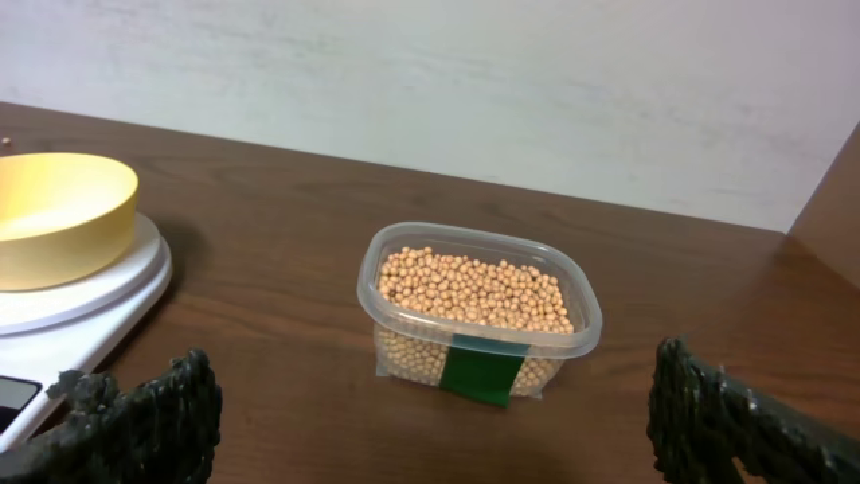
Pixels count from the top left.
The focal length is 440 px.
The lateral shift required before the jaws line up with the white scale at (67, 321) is 0.223 m left.
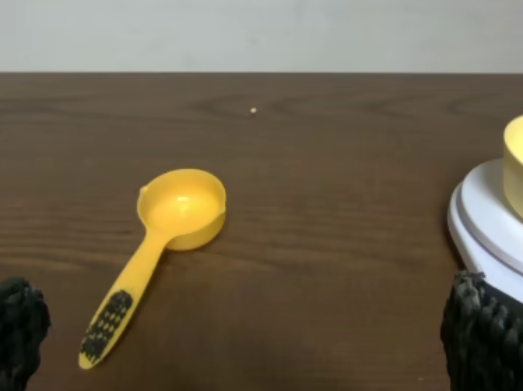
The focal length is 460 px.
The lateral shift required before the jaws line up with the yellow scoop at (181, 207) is 0.052 m left.
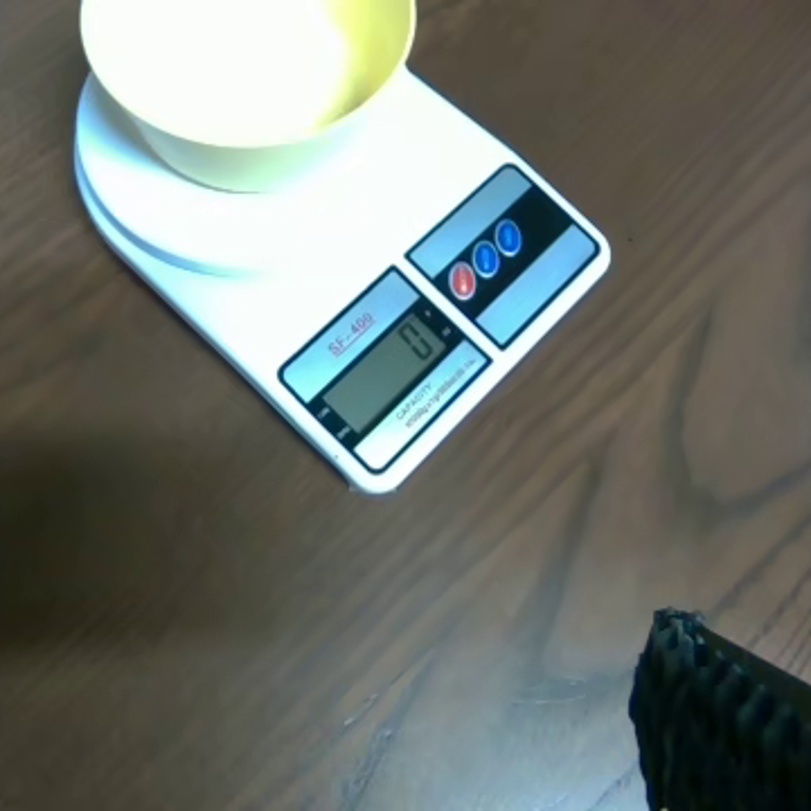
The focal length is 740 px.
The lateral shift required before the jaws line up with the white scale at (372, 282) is 0.029 m right.
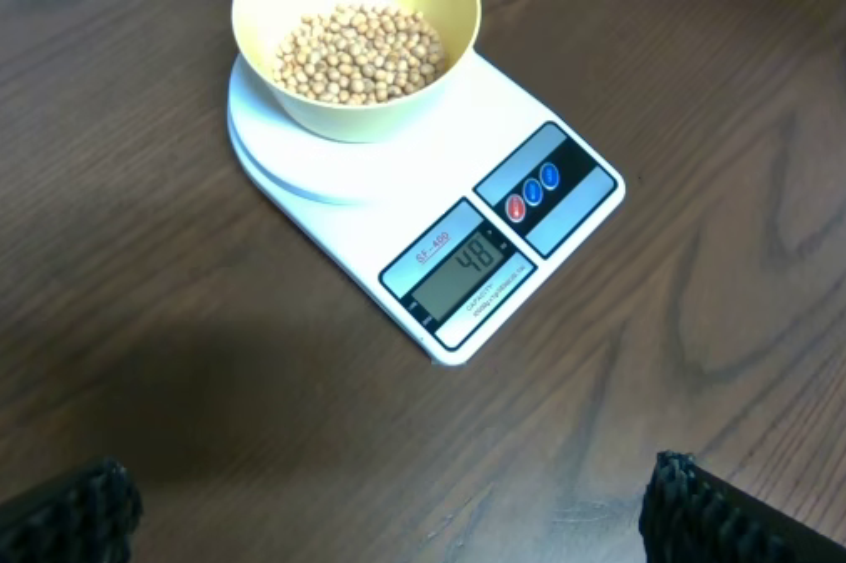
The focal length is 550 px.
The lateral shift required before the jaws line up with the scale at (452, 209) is 0.030 m right.
